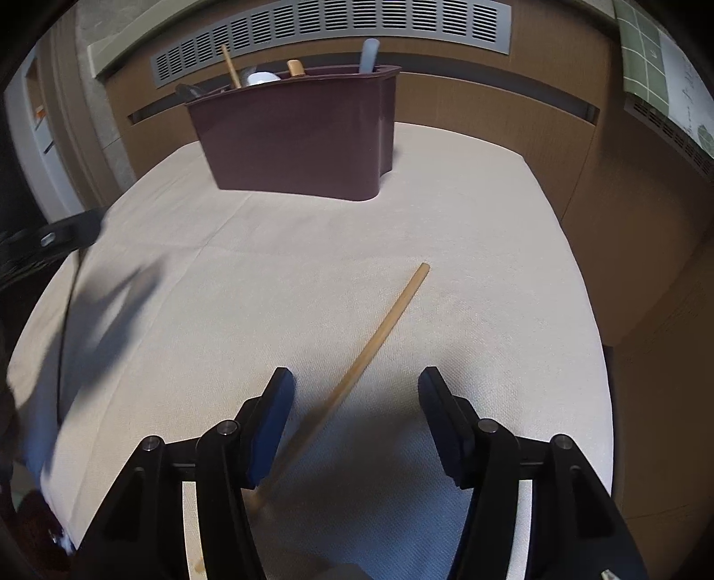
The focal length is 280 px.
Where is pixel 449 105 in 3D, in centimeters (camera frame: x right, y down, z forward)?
(12.6, -26.4, 28.1)

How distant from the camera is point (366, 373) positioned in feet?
0.418

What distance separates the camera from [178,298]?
16.1 centimetres

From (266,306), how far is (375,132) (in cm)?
14.1

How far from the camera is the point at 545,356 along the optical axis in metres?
0.124

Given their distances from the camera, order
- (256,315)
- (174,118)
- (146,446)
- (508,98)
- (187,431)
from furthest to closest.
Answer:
1. (174,118)
2. (508,98)
3. (256,315)
4. (187,431)
5. (146,446)

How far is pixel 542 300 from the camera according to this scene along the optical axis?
0.478 feet

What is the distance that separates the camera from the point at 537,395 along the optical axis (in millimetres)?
112

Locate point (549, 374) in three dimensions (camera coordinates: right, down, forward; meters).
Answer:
(0.105, 0.039, 0.118)

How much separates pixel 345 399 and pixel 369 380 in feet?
0.048

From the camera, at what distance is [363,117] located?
155mm

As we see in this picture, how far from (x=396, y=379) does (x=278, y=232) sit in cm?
13.5

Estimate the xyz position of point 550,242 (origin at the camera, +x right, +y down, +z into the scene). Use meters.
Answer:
(0.158, -0.049, 0.179)

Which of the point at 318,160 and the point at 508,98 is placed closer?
the point at 318,160

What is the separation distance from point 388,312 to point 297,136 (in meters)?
0.147

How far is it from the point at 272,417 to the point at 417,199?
7.58 inches

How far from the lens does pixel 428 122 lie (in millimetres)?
312

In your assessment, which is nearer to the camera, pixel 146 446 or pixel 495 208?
pixel 146 446

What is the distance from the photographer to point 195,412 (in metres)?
0.116

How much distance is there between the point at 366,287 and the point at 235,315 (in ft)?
0.257

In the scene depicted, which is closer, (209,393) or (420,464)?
(420,464)

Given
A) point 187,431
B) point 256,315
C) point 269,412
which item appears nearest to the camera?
point 269,412

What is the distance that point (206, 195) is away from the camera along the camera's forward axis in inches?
9.62
